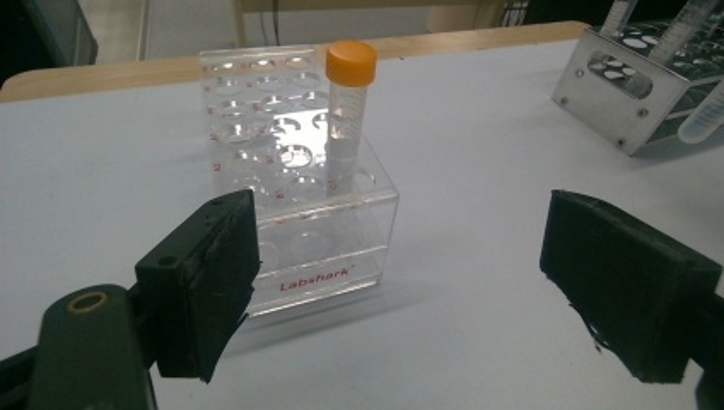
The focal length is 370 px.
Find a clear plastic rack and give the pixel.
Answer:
(291, 197)

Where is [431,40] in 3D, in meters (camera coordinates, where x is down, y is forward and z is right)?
(-0.232, 0.519, 0.098)

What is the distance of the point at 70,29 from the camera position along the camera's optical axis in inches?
53.42

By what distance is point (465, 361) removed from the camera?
0.619ft

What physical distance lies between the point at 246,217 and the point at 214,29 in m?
2.325

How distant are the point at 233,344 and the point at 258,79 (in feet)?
0.508

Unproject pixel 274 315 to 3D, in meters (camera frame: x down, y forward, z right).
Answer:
(0.059, 0.198, -0.047)

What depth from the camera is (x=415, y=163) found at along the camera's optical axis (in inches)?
11.65

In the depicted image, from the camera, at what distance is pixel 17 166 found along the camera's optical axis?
0.848 feet

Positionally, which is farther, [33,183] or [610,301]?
[33,183]

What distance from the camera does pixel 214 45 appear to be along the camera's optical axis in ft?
6.285

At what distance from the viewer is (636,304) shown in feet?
0.236

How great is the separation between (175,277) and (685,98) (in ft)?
1.235

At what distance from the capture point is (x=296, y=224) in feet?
0.517

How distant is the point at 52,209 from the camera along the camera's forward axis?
0.235 metres

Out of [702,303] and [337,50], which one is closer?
[702,303]

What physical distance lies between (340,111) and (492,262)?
13.9 centimetres

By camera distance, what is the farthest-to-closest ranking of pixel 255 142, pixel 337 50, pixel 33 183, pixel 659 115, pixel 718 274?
1. pixel 659 115
2. pixel 33 183
3. pixel 255 142
4. pixel 337 50
5. pixel 718 274
